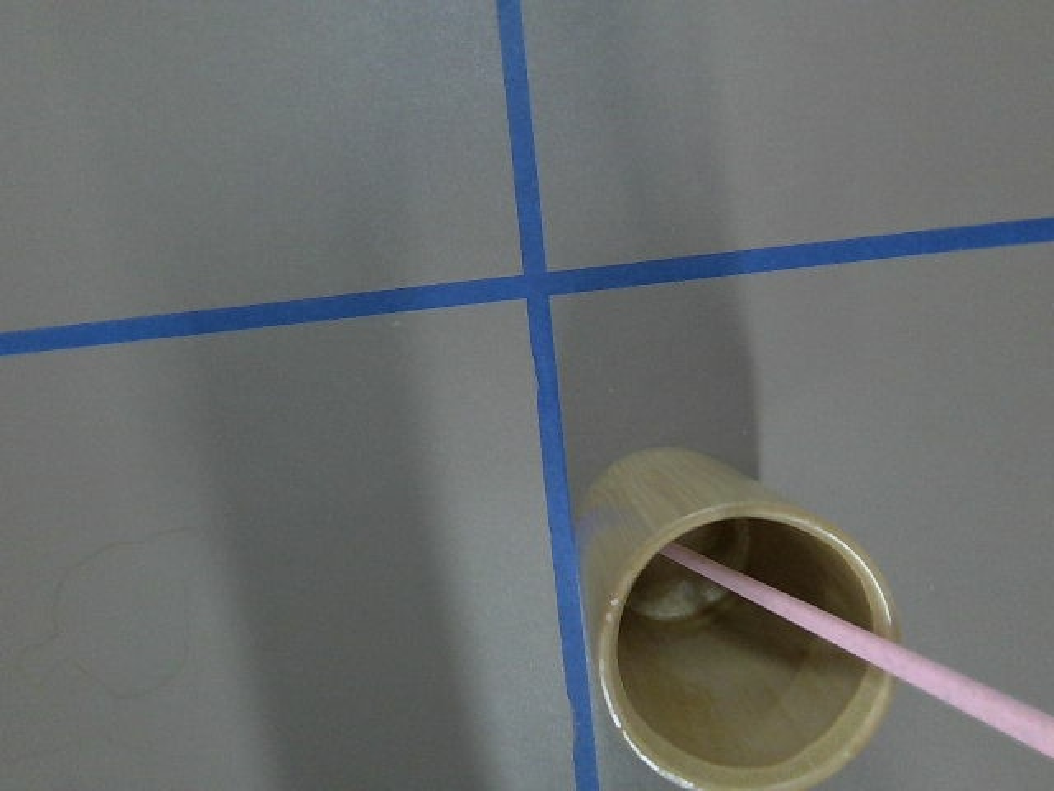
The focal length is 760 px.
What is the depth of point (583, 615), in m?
0.34
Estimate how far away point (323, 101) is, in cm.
32.0
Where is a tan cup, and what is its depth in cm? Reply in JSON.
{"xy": [727, 696], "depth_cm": 25.3}
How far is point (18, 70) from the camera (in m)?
0.32
